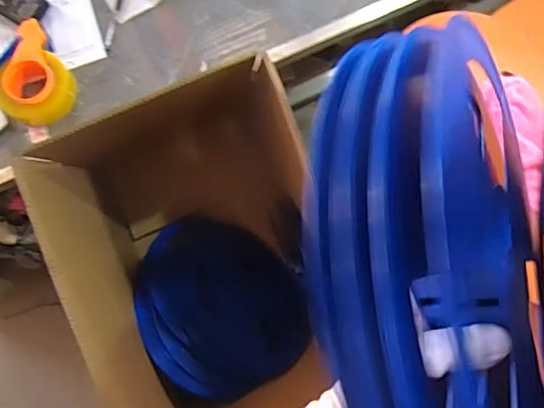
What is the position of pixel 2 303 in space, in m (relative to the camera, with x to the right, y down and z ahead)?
(-0.704, 0.256, 1.344)

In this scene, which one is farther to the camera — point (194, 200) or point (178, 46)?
point (194, 200)

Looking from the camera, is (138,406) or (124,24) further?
(124,24)

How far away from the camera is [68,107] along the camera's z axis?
91.3 cm

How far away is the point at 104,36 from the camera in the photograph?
0.92 meters

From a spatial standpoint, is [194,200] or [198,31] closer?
[198,31]

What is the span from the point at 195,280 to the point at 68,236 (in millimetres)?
333

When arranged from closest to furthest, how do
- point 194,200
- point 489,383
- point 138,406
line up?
point 489,383
point 138,406
point 194,200

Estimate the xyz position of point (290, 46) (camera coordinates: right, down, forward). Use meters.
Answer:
(0.035, -0.294, 0.920)

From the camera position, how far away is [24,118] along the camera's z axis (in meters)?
0.87

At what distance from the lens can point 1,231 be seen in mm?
1110

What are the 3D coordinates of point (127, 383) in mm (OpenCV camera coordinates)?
(-220, 270, 796)

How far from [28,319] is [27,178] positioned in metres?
0.89

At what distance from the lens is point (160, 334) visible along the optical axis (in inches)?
38.59

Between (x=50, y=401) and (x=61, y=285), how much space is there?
1.08m

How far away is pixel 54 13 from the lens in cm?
94.6

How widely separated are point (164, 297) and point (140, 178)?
0.32m

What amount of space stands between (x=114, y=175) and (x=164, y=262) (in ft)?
0.83

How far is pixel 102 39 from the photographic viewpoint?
0.93 meters

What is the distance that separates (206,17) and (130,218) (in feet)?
1.69

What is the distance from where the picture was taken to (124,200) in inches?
47.08

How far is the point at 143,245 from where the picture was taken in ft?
3.98

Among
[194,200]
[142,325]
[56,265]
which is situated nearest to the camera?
[56,265]
